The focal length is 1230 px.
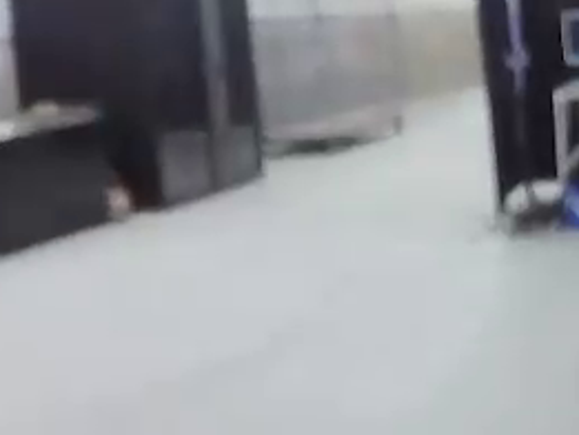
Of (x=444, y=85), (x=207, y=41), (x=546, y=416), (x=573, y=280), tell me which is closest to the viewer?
(x=546, y=416)

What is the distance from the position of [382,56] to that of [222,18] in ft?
10.402

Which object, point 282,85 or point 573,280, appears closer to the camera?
point 573,280

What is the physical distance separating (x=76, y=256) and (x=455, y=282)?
8.039 ft

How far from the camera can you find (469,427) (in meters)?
3.854

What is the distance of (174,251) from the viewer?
7077 millimetres

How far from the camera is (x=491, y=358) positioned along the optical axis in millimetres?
4599

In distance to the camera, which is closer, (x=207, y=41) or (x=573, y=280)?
(x=573, y=280)

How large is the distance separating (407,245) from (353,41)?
15.095 ft

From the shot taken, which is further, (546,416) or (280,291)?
(280,291)

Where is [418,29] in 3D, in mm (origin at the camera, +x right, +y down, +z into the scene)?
(1316, -1880, 12090)

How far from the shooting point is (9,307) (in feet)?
19.847

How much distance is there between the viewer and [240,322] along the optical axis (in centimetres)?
542.2

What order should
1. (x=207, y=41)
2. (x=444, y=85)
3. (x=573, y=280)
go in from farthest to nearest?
(x=444, y=85), (x=207, y=41), (x=573, y=280)

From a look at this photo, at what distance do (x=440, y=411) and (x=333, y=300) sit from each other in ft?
5.647

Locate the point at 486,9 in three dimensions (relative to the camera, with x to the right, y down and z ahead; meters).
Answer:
(1.307, -1.350, 7.749)

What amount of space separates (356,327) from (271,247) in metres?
1.912

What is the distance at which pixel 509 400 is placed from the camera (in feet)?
13.446

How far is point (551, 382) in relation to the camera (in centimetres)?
423.4

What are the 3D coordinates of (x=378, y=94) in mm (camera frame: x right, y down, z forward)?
(847, -1159, 11461)

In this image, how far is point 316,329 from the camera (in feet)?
17.021

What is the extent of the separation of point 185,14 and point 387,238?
2.297m

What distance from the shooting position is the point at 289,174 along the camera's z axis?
30.836ft
